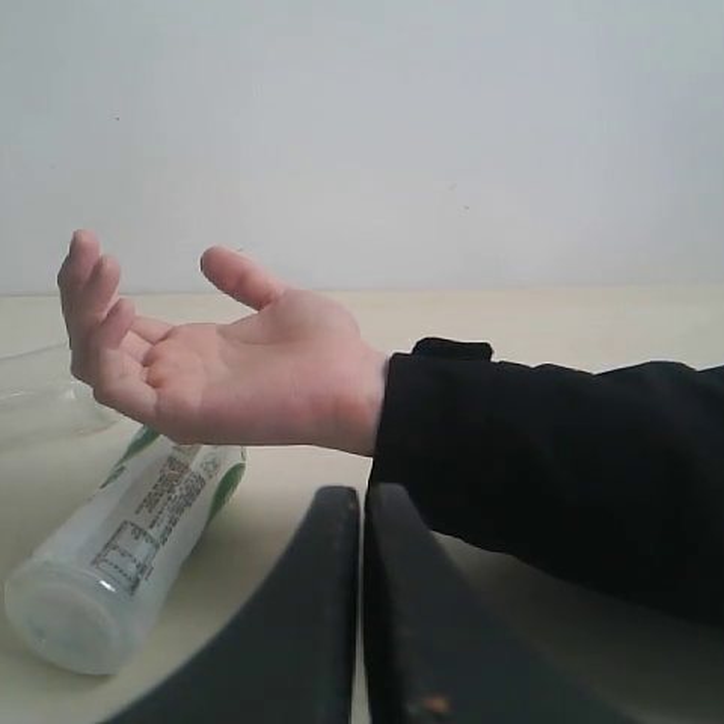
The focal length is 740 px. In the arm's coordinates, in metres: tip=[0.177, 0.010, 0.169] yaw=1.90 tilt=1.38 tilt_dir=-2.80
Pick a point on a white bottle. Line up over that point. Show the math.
White bottle: at (83, 602)
Where the gripper would land: below the picture
Error right in the picture ≈ -0.118 m
Error up in the picture ≈ 0.119 m
Picture right, in the arm's axes = (cos(yaw), sin(yaw)) = (cos(1.90), sin(1.90)) = (-0.323, 0.946)
Picture up, in the arm's axes = (-sin(yaw), cos(yaw)) = (-0.946, -0.323)
Move = error right · picture right + error up · picture up = -0.118 · (-0.323, 0.946) + 0.119 · (-0.946, -0.323) = (-0.074, -0.150) m
New position = tip + move = (0.177, 0.010) + (-0.074, -0.150) = (0.103, -0.140) m
Length of the move = √((-0.074)² + (-0.150)²) = 0.167 m
Already lined up (within 0.02 m)? 0.167 ≥ 0.02, so no
